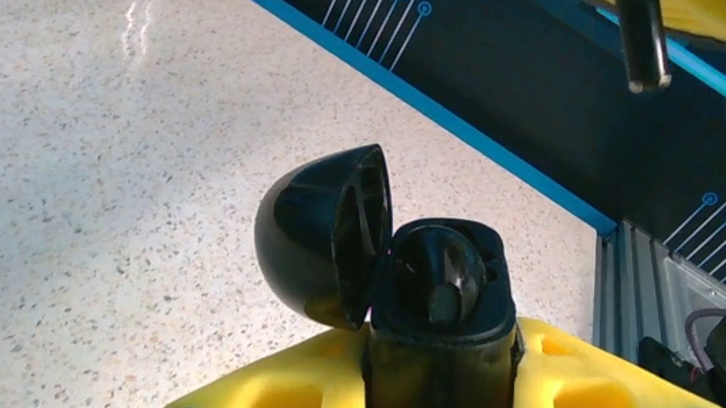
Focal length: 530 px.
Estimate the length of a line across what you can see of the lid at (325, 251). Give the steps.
Physical span ≈ 2.5 cm
Opposite edges: (318, 161), (331, 325)
Apparent span = sqrt((331 - 318)^2 + (325 - 161)^2) = 165 px
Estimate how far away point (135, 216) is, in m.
0.34
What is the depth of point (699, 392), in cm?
39.4
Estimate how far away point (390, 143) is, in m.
0.56
